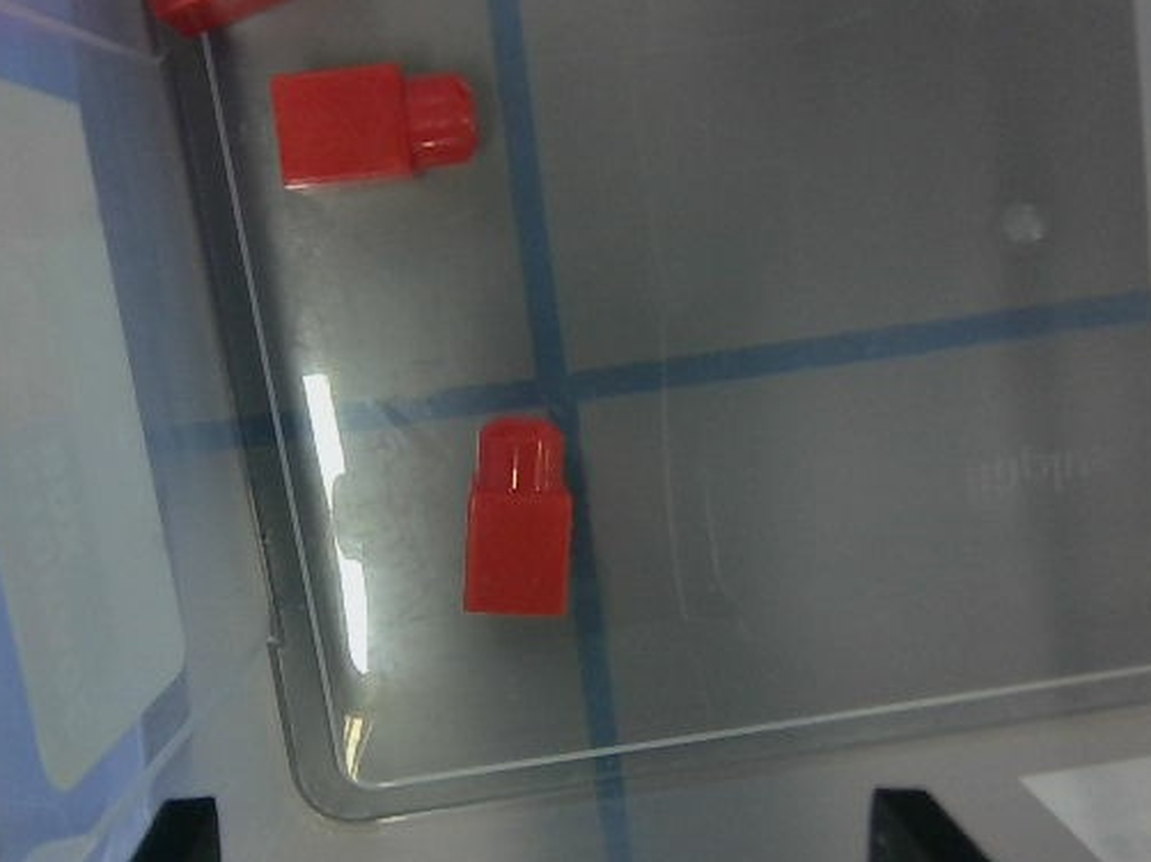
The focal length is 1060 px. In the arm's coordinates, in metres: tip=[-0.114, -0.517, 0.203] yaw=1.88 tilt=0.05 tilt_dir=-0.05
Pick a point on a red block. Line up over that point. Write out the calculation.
Red block: pixel (519, 544)
Going straight down, the gripper lands at: (507, 544)
Offset right in the picture: about 0.003 m
Offset up in the picture: about 0.000 m
Picture right, in the arm's axes = (cos(yaw), sin(yaw)) = (cos(1.88), sin(1.88)) = (-0.304, 0.953)
Picture up, in the arm's axes = (-sin(yaw), cos(yaw)) = (-0.953, -0.304)
Move = offset right * picture right + offset up * picture up = 0.003 * (-0.304, 0.953) + 0.000 * (-0.953, -0.304) = (-0.001, 0.003) m
Target = tip + move = (-0.114, -0.517) + (-0.001, 0.003) = (-0.115, -0.514) m
Length of the move = sqrt((-0.001)^2 + 0.003^2) = 0.003 m
Lined up already (within 0.02 m)? 0.003 < 0.02, so yes
